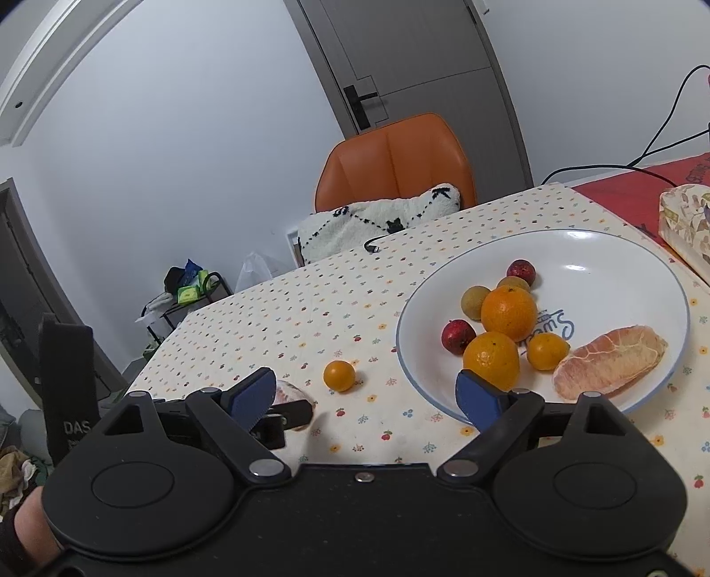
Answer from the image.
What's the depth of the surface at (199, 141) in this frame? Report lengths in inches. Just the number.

61.0

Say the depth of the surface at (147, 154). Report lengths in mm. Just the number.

1563

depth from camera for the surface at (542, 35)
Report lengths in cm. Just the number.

81.6

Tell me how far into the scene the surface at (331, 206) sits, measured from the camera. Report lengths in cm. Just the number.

95.4

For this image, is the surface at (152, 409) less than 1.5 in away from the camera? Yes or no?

no

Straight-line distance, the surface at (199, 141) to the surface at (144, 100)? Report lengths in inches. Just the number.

20.1

